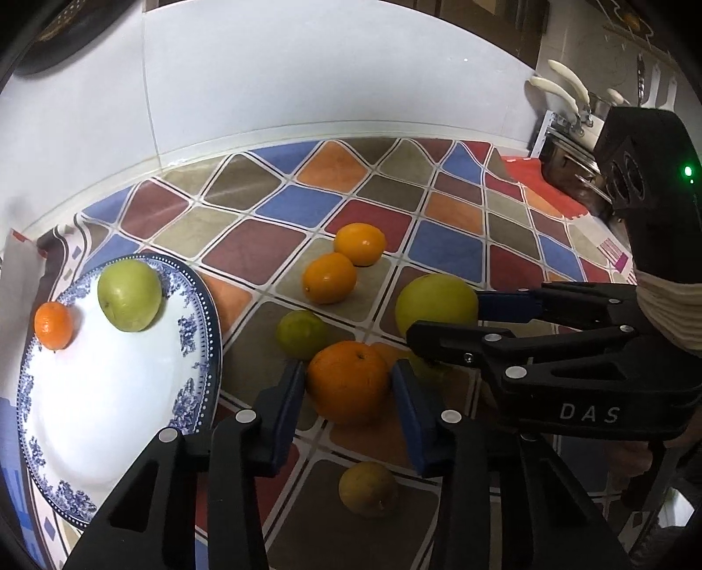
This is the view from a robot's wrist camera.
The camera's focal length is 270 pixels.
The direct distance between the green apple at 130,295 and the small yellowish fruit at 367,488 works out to 6.5 inches.
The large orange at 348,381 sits 4.3 inches from the camera.
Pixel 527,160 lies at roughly 17.6 inches from the camera.
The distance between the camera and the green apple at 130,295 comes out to 4.9 inches.
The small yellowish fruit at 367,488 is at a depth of 3.6 inches.
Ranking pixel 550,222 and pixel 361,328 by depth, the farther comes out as pixel 550,222.
